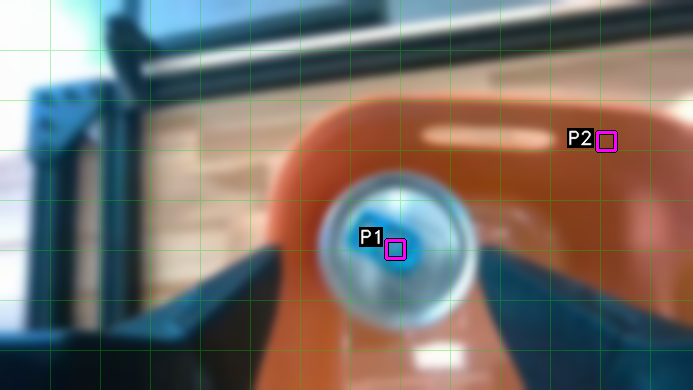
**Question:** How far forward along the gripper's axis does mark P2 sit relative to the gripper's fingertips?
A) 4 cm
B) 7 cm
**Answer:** B

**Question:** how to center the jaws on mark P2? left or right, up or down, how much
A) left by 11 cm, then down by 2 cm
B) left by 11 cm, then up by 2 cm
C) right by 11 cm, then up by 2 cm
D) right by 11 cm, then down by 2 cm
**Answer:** C

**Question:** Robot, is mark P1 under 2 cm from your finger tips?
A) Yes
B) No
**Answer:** A

